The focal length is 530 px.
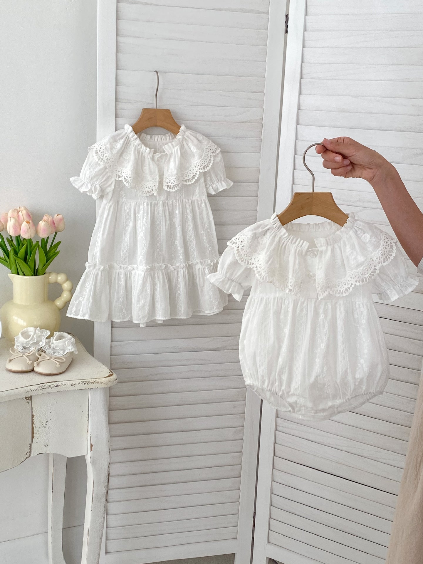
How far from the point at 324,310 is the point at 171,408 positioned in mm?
743

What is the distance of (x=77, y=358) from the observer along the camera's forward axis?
1.49 meters

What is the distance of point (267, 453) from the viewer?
5.74 ft

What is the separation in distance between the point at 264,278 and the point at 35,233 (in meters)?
0.73

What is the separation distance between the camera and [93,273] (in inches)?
59.2

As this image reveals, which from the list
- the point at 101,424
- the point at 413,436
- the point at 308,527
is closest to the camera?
the point at 413,436

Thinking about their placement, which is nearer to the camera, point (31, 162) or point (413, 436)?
point (413, 436)

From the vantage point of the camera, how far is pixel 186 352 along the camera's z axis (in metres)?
1.71

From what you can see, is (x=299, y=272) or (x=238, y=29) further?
(x=238, y=29)

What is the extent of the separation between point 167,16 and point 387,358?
1.10 meters

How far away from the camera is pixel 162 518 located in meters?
1.77

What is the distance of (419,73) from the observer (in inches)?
54.5

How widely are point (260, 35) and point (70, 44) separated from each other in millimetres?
574

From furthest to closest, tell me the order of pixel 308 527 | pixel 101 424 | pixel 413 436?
pixel 308 527, pixel 101 424, pixel 413 436

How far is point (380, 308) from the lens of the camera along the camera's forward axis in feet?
4.99

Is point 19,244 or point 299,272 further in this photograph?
point 19,244

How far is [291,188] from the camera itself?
1.59 m

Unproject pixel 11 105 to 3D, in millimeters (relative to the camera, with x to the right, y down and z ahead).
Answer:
(-594, -524, 1567)

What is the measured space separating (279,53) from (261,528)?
1.54m

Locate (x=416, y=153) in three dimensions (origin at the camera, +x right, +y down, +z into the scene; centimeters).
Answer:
(55, -34, 141)

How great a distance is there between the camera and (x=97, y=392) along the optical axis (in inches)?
54.2

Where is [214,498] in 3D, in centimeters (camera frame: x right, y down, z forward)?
(1, 75, 182)

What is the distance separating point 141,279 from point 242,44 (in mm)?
763
